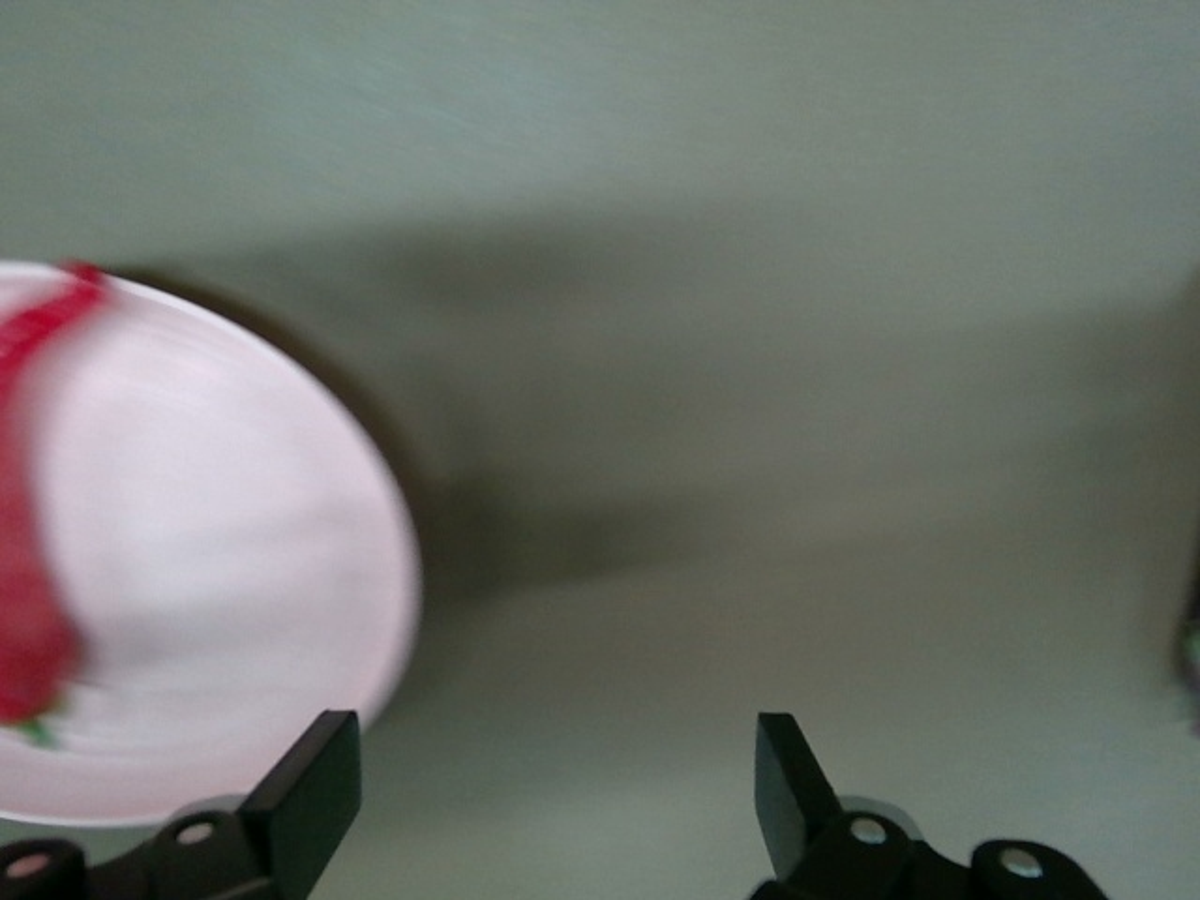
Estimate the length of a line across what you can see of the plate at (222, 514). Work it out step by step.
Actual span ≈ 12.5 cm
Opposite edges: (48, 549), (418, 577)
Span in the image = √((418 − 48)² + (577 − 549)²) = 371 px
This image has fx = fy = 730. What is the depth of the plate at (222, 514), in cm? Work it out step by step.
Distance = focal length × actual span / span in the image = 730 × 12.5 / 371 = 24.6 cm
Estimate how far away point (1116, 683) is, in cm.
37.2
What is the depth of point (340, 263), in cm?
23.4
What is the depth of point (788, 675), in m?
0.330
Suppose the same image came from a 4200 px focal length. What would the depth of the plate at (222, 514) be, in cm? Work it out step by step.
Distance = focal length × actual span / span in the image = 4200 × 12.5 / 371 = 141.5 cm
